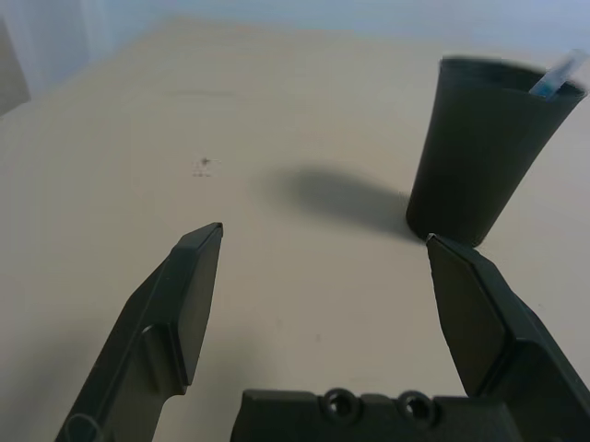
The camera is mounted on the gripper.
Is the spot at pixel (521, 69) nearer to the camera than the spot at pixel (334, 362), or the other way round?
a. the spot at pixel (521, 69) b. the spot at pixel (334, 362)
b. the spot at pixel (334, 362)
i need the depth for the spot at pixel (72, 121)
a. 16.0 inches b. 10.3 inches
a. 16.0 inches
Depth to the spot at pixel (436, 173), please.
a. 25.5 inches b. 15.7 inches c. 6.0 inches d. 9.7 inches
d. 9.7 inches
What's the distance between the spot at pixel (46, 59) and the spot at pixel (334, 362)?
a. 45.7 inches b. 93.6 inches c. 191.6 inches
a. 45.7 inches
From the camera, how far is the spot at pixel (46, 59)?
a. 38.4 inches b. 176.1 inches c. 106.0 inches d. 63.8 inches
a. 38.4 inches
